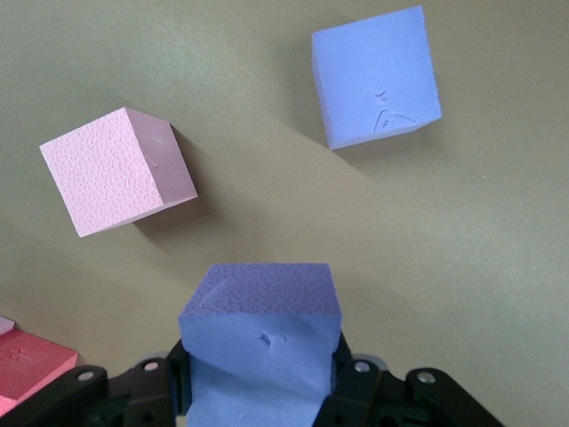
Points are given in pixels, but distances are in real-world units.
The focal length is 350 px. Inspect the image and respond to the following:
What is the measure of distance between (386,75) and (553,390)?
26.7 centimetres

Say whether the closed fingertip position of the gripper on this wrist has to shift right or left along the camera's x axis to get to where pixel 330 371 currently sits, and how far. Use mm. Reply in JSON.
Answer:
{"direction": "right", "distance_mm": 26}

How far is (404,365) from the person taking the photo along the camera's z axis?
10.56 inches

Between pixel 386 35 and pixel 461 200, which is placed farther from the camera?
pixel 461 200

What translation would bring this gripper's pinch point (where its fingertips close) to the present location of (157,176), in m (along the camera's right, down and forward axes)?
(-0.068, -0.087, 0.045)

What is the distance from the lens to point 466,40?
9.27 inches

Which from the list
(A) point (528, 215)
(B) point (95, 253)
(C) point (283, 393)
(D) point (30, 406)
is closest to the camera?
(D) point (30, 406)

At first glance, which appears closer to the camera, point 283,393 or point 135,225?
point 283,393

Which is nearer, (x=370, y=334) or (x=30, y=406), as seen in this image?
(x=30, y=406)

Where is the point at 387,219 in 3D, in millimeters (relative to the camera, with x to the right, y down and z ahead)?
(74, 1, 255)

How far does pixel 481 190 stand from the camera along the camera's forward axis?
247 millimetres

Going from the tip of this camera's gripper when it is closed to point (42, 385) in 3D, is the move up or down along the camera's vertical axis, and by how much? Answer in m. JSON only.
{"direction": "down", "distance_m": 0.062}

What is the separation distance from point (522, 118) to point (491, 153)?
31mm

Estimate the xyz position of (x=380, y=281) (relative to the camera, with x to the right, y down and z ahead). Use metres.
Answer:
(0.071, 0.049, 0.261)

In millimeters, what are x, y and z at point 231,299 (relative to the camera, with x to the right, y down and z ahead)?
(-22, 33, 138)

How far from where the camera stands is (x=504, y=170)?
24.4 centimetres

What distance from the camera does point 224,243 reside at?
0.27 metres

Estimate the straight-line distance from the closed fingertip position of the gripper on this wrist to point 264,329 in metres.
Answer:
0.04

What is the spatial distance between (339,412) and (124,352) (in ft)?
0.85

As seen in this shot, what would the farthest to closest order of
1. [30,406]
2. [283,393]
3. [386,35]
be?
[386,35]
[283,393]
[30,406]

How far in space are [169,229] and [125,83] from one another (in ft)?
0.38

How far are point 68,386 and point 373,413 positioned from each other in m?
0.09

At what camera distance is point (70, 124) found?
0.874 feet

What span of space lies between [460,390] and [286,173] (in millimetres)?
184

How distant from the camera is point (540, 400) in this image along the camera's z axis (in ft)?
0.86

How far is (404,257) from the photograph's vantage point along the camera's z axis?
10.13 inches

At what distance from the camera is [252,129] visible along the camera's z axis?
255 millimetres
